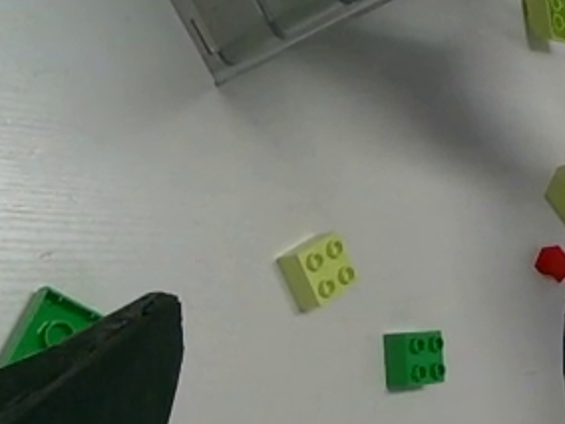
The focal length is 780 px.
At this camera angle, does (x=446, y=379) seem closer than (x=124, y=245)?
No

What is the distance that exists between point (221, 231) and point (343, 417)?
0.13 m

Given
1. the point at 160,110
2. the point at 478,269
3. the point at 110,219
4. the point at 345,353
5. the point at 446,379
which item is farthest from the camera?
the point at 478,269

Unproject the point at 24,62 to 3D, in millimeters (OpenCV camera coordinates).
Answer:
(-113, -67, 370)

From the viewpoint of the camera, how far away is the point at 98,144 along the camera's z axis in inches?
15.09

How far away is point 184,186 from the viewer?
40.6 centimetres

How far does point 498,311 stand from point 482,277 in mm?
27

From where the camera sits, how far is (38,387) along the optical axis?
0.334 feet

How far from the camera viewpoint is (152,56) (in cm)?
40.7

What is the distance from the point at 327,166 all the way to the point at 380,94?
7.0 centimetres

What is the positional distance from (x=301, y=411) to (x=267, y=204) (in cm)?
11.4

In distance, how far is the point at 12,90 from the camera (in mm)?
365

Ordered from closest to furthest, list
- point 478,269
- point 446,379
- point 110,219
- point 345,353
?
point 110,219 < point 345,353 < point 446,379 < point 478,269

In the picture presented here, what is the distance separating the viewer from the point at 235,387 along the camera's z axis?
405mm

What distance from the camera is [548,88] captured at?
61.3 centimetres

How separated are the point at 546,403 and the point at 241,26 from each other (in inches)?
13.76

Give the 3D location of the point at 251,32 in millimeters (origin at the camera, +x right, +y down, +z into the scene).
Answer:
(-14, -88, 393)

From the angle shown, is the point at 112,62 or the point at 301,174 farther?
the point at 301,174

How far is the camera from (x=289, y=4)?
0.37m

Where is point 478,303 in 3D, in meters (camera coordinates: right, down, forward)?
(0.134, 0.063, 0.522)

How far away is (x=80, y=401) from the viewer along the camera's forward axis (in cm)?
10.9

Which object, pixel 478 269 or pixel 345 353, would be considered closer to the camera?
pixel 345 353

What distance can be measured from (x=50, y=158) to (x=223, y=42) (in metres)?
0.10
